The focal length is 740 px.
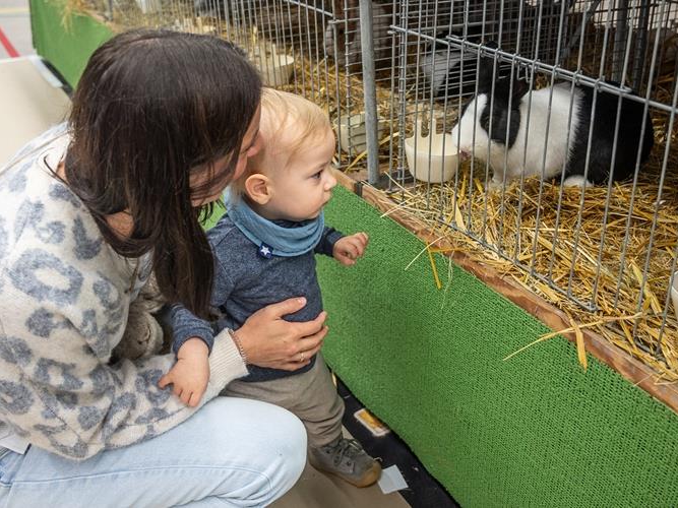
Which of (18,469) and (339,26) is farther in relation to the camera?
(339,26)

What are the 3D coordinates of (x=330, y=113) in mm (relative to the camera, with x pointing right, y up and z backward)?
(-22, 373, -1969)

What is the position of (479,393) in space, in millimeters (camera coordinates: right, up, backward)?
(246, -245, -1299)

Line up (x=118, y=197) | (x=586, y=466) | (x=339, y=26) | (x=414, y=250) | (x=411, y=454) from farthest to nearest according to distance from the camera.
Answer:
(x=339, y=26), (x=411, y=454), (x=414, y=250), (x=586, y=466), (x=118, y=197)

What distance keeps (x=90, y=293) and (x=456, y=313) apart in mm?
653

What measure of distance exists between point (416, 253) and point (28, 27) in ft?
17.6

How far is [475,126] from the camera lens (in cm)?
141

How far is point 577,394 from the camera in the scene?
1073 mm

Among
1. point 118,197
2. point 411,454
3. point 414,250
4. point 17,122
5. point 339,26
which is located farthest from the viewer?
point 17,122

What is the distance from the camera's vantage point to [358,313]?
1618 mm

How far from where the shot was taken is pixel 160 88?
2.59 feet

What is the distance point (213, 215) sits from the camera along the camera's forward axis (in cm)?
200

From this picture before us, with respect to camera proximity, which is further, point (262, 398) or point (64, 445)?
point (262, 398)

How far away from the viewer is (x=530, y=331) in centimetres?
113

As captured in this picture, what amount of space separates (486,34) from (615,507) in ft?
4.47

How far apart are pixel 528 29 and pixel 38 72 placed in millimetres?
3340

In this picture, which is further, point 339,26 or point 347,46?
point 339,26

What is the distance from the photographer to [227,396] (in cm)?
115

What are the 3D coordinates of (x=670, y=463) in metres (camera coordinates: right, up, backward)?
(0.42, -0.27, -0.95)

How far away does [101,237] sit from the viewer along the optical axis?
2.94ft

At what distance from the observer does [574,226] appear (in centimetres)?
138

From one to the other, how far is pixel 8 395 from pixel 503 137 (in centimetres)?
105

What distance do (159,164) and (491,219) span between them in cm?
73
